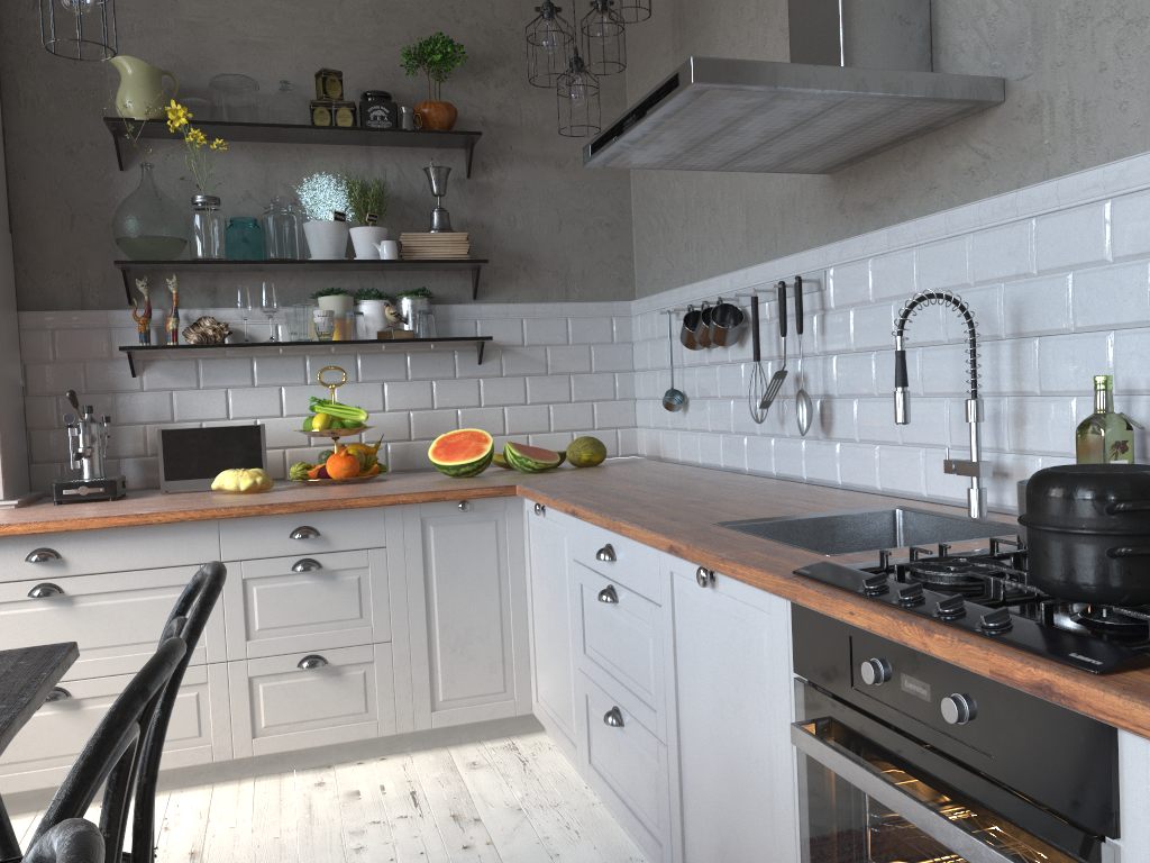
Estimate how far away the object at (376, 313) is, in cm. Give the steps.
Endpoints: (366, 287), (374, 339)
Physical span ≈ 20.1 cm
Apparent span = √((374 − 366)² + (339 − 287)²) = 53 px
Focal length ≈ 990 px
Distance from the camera = focal length × physical span ÷ apparent span = 990 × 20.1 ÷ 53 = 375.5 cm
